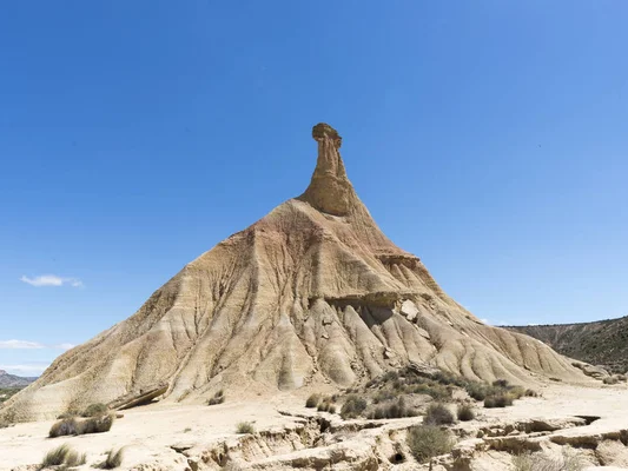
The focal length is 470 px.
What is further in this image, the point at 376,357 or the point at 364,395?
the point at 376,357

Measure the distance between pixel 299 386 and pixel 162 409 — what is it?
898cm

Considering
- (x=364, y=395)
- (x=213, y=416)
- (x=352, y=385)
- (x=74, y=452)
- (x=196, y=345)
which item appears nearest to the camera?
(x=74, y=452)

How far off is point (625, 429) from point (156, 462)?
35.3 ft

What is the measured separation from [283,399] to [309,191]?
33893mm

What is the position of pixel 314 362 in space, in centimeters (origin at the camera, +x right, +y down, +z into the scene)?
(1, 962, 3569)

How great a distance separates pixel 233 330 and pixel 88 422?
71.5 feet

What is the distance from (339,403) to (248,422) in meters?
9.06

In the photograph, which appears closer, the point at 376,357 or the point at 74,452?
the point at 74,452

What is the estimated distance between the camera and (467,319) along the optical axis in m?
47.5

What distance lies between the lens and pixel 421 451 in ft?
38.3

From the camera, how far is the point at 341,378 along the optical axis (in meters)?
33.4

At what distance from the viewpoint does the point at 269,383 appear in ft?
108

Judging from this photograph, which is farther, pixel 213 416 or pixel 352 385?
pixel 352 385

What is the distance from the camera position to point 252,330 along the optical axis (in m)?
39.4

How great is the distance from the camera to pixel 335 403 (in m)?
24.7

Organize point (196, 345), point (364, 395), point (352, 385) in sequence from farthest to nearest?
point (196, 345) → point (352, 385) → point (364, 395)

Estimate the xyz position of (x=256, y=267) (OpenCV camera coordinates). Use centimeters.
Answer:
(-566, 321, 4638)

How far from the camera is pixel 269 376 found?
33.6 meters

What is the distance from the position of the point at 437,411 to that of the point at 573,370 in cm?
3343

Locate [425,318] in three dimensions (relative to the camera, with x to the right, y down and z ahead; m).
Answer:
(10.31, 7.67, 43.10)

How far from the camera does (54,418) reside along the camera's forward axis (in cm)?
2905

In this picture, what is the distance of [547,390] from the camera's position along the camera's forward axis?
3127 cm
